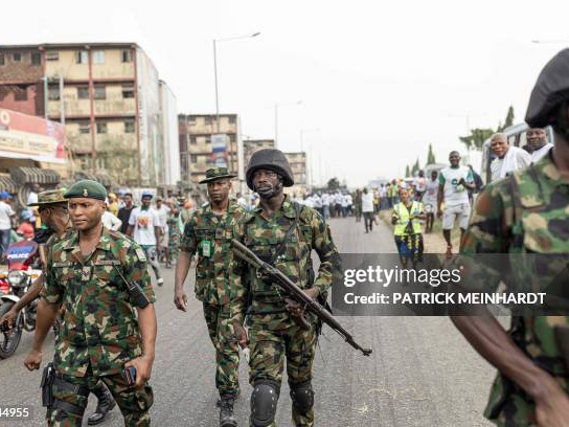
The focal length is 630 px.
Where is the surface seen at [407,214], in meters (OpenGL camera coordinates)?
(2.06, -0.01, -10.64)

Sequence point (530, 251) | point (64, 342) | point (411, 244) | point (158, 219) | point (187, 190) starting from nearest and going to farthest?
1. point (530, 251)
2. point (64, 342)
3. point (411, 244)
4. point (158, 219)
5. point (187, 190)

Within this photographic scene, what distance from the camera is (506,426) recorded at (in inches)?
68.9

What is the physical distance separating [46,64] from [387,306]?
57.6m

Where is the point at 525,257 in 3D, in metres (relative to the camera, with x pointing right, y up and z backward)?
(0.64, -0.12, -1.69)

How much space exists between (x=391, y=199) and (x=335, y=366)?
1100 inches

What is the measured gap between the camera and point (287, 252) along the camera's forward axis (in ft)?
12.5

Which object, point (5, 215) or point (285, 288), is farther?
point (5, 215)

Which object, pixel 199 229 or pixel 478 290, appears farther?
pixel 199 229

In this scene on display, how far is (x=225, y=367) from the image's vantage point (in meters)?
4.70

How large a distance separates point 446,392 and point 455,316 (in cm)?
349

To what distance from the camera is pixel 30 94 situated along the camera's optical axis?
177ft

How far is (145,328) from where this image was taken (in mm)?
3410

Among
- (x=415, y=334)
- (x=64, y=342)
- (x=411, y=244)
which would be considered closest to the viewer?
(x=64, y=342)

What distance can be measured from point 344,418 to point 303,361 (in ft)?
3.10

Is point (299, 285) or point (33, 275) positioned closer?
point (299, 285)

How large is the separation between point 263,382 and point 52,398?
114cm

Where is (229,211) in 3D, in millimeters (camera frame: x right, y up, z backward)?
(-473, 13, -5430)

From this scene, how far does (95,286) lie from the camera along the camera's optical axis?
337 cm

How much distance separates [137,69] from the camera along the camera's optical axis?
57.2m

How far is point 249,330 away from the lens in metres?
3.81

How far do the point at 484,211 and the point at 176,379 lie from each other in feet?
14.6

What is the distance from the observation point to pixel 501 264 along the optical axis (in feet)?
5.78
